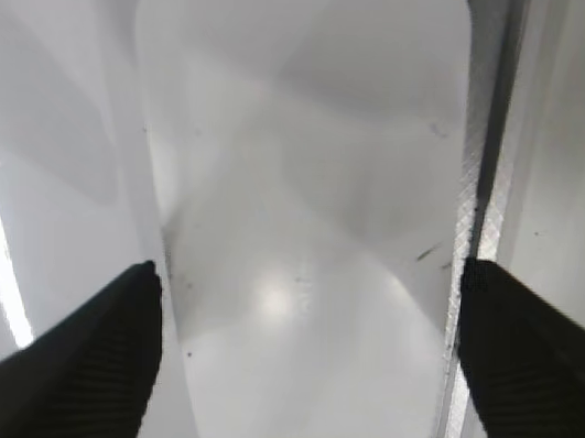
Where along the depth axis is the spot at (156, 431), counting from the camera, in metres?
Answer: 0.188 metres or so.
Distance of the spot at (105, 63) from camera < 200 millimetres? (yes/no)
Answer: yes
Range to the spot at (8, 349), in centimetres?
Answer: It's 17.1 centimetres away.
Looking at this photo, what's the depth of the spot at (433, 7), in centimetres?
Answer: The spot at (433, 7) sits about 9.4 centimetres away.
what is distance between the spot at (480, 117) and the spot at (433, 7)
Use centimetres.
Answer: I get 4.4 centimetres.
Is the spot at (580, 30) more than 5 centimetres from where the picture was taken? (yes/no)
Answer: yes
